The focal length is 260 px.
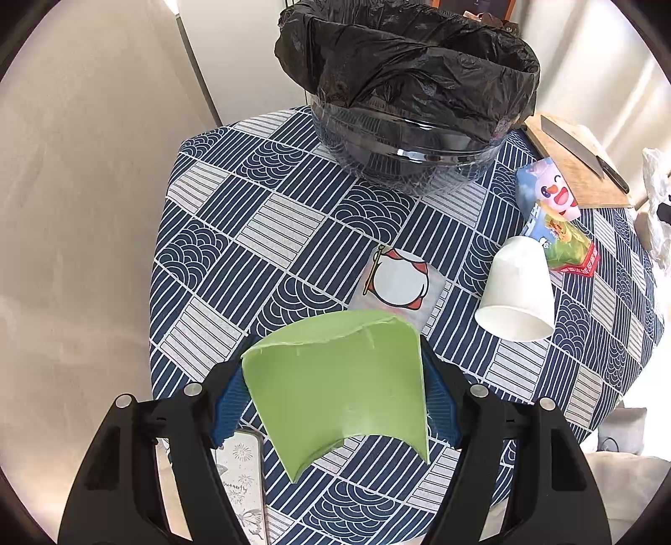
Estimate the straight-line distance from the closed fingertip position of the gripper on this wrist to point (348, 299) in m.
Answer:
0.112

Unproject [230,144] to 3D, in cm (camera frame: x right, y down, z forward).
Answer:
(-15.3, -18.9, 32.5)

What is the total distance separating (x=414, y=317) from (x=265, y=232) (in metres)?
0.176

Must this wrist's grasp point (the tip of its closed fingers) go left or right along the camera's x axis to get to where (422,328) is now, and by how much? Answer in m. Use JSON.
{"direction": "right", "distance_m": 0.083}

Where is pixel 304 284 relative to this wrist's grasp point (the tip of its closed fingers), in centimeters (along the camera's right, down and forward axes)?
(-2.9, -2.4, 11.8)

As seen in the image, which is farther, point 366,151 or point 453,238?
point 453,238

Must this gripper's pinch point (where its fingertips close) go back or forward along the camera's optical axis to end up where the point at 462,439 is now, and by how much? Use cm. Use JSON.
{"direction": "back", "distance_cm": 7.3}

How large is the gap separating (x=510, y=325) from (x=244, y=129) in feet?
1.422

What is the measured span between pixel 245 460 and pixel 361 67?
12.96 inches

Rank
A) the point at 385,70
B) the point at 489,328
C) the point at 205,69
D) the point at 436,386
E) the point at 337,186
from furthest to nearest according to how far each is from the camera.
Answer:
the point at 205,69
the point at 337,186
the point at 489,328
the point at 385,70
the point at 436,386

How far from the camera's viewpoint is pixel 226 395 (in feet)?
0.244

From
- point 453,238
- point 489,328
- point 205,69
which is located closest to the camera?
point 489,328

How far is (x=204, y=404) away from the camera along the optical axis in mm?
68

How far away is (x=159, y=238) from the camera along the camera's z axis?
0.879ft

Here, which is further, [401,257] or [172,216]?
[172,216]

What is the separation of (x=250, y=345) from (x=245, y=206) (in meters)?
0.158

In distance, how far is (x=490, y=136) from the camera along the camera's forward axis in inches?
6.42

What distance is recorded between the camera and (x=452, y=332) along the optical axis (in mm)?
226

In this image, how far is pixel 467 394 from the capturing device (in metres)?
0.069

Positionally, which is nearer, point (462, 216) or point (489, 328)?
point (489, 328)

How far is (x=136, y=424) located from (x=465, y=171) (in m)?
0.297

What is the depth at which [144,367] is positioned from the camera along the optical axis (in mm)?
386

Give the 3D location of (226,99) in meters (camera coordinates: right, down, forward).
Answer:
(-0.573, -0.921, 1.054)

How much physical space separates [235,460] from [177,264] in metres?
0.219

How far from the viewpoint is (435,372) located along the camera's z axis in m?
0.085

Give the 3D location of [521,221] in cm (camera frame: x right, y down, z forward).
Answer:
(24.3, -6.6, 26.7)

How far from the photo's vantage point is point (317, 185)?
0.289 meters
